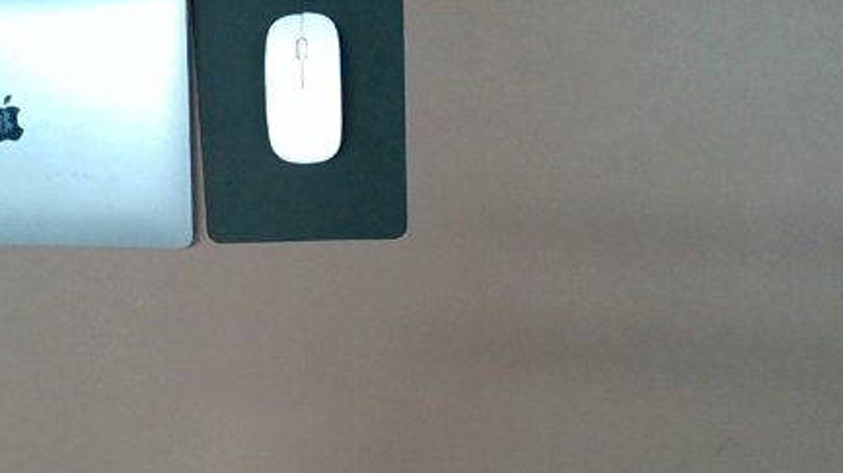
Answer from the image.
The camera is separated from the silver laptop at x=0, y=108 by 60.5 centimeters.
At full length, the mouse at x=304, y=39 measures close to 11.5 centimeters.
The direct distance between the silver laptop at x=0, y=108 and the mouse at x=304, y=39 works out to 25.1 centimeters.
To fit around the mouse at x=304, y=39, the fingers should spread 5.8 centimeters.
